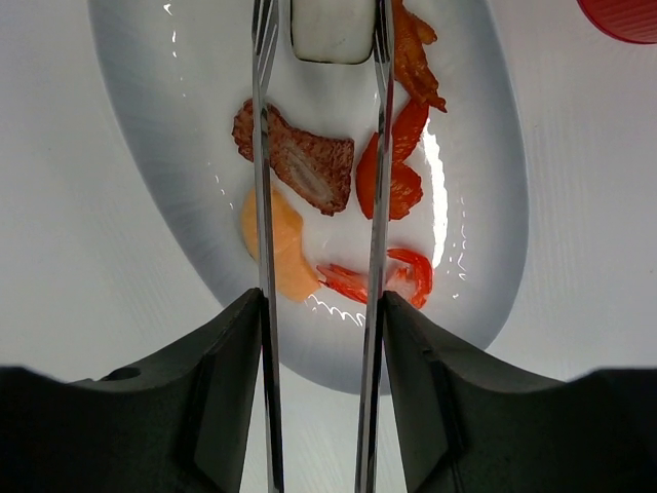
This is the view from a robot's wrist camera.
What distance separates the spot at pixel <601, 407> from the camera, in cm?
3.8 centimeters.
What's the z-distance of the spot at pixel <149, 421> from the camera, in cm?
5.3 centimeters.
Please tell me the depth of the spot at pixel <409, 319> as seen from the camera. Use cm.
11.3 centimeters.
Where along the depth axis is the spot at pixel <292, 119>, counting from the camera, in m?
0.227 meters.
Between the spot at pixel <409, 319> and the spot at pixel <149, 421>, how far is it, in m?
0.076 meters.
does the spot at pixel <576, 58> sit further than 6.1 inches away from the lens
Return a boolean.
True
